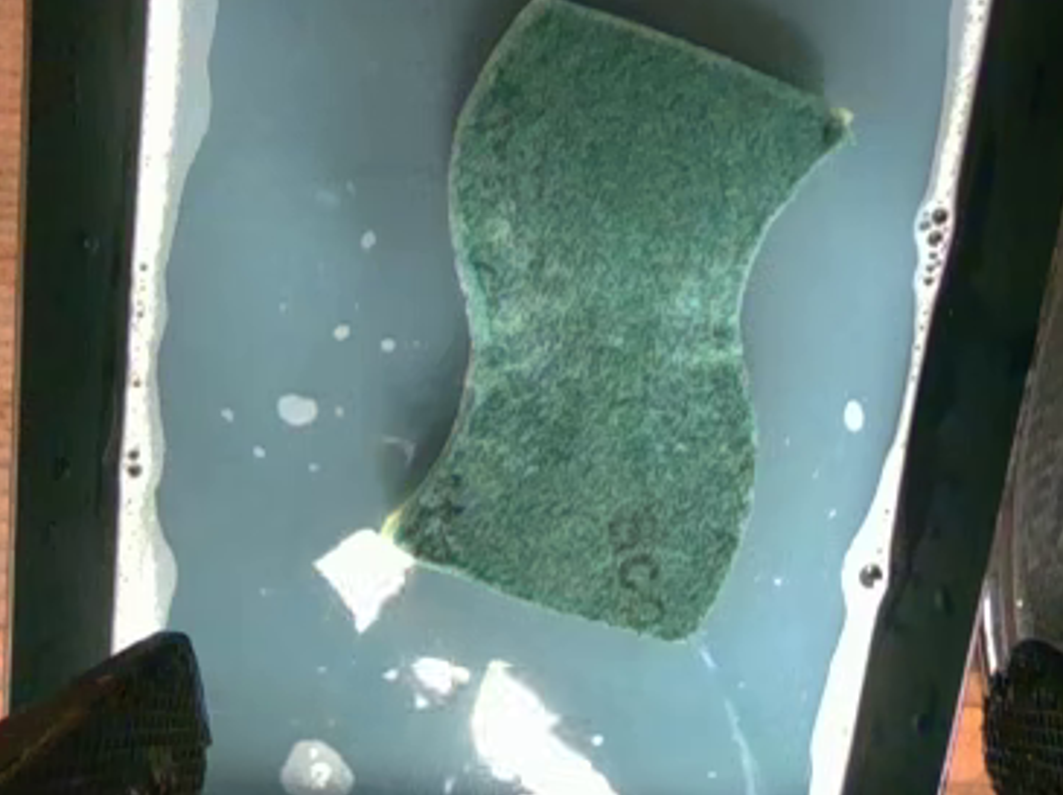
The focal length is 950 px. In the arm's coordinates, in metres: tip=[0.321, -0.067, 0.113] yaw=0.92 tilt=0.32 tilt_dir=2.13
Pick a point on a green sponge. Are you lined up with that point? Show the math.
Green sponge: at (621, 353)
Where the gripper would land: (537, 447)
Gap right in the image ≈ 0.017 m
Gap up in the image ≈ 0.019 m
Image right, in the arm's axes = (cos(yaw), sin(yaw)) = (cos(0.92), sin(0.92)) = (0.606, 0.796)
Image up, in the arm's axes = (-sin(yaw), cos(yaw)) = (-0.796, 0.606)
Move = gap right * image right + gap up * image up = 0.017 * (0.606, 0.796) + 0.019 * (-0.796, 0.606) = (-0.005, 0.025) m
Goal = tip + move = (0.321, -0.067) + (-0.005, 0.025) = (0.316, -0.042) m
Length of the move = sqrt((-0.005)^2 + 0.025^2) = 0.025 m
Lined up (within 0.02 m)? 0.025 >= 0.02, so no
